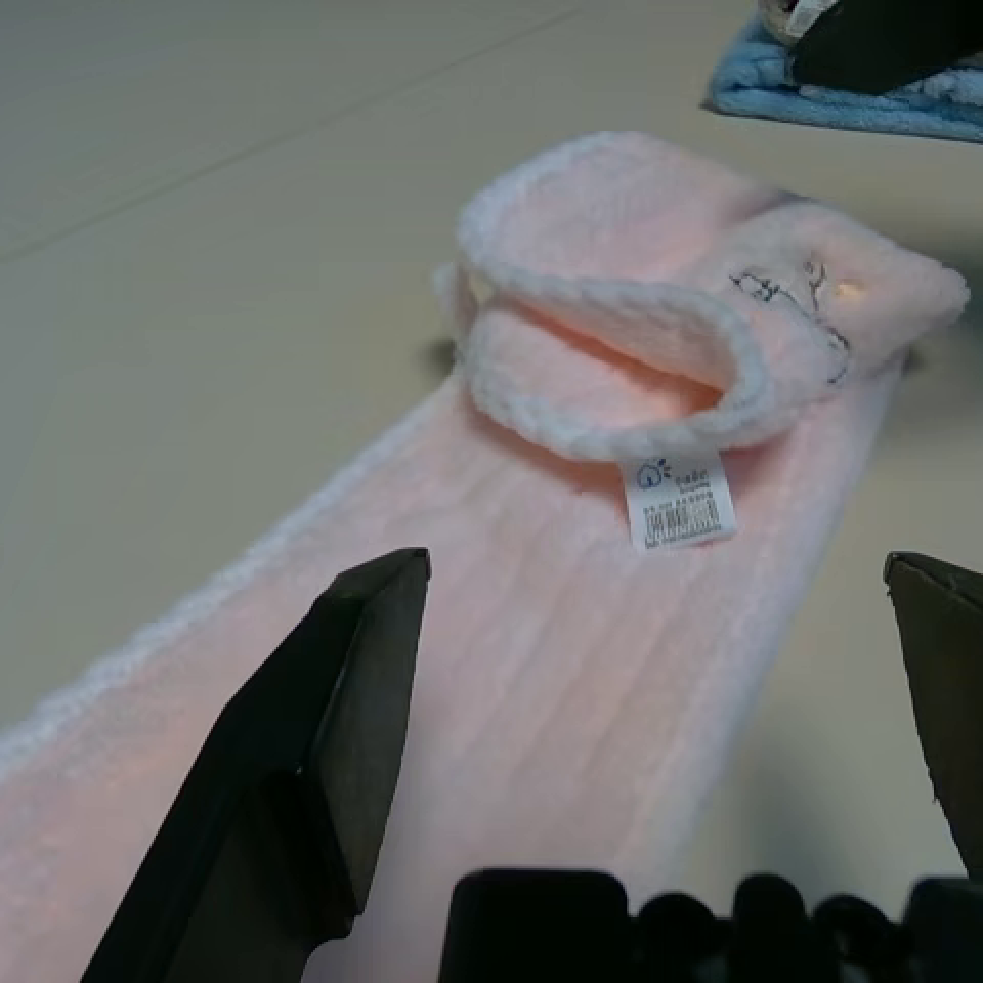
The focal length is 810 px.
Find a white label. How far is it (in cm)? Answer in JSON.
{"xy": [678, 500], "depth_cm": 21.5}
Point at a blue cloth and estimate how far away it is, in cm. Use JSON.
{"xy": [947, 107], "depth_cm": 40.2}
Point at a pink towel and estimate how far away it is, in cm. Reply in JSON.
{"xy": [674, 308], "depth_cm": 20.9}
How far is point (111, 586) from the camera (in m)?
0.22
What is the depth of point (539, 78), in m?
0.51
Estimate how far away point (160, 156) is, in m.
0.44
